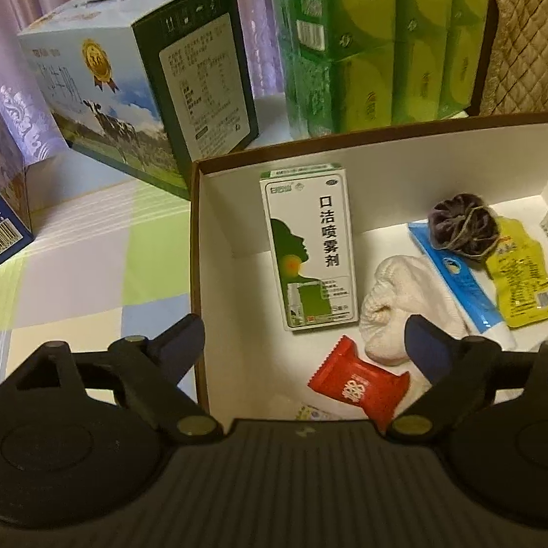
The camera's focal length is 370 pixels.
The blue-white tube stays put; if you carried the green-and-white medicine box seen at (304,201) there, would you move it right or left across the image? right
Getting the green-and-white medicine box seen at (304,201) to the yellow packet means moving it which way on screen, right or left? right
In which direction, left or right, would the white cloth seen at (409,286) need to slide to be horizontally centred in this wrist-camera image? left
